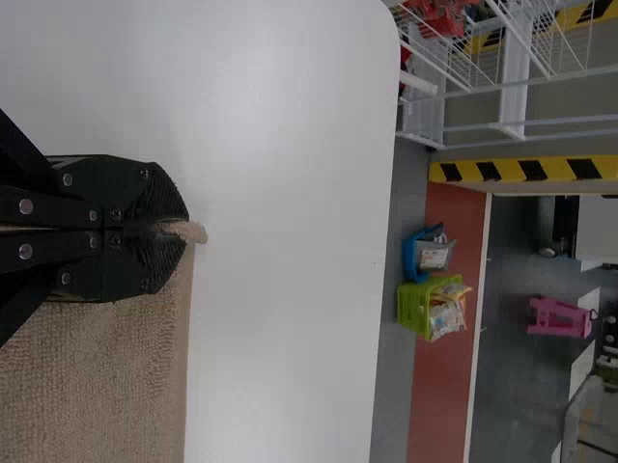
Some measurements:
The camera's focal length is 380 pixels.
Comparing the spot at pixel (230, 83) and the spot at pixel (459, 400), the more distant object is the spot at pixel (459, 400).
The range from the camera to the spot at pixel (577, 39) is 1.55 m.
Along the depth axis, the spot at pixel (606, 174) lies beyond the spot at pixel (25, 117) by 1.33 m.
